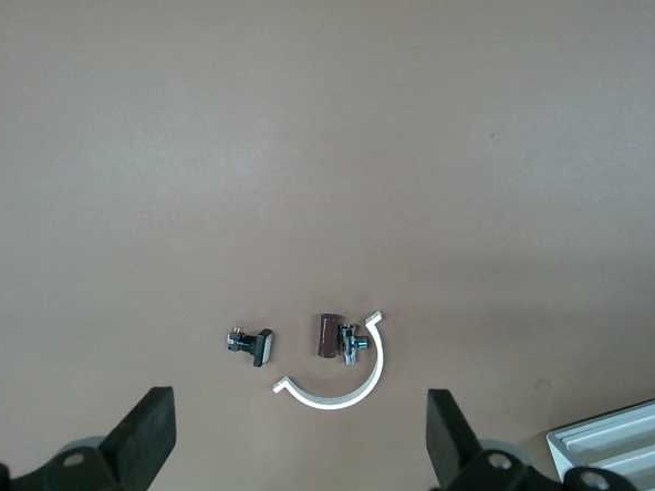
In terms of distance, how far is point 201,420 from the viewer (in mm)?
675

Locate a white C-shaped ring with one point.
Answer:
[359,394]

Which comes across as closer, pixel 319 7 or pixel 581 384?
pixel 319 7

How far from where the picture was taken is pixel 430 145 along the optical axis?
620 millimetres

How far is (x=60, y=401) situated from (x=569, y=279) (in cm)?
81.6

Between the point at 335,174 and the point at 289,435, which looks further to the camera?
the point at 289,435

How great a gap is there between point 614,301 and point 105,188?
0.782 meters

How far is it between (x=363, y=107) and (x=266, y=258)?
0.858ft

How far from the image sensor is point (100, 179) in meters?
0.638

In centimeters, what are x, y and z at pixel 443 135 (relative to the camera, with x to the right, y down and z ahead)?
(16.6, -15.8, 61.8)

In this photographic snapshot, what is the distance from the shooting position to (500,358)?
65.1 cm

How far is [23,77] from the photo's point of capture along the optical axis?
624 mm

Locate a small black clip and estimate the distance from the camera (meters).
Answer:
(251,344), 0.639 meters

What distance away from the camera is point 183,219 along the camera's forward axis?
2.104ft

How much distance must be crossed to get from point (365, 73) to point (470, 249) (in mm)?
297

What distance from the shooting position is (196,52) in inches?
24.20

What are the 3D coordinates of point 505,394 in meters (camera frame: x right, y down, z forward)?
(0.275, 0.231, 0.657)

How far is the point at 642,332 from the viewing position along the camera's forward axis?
0.642m
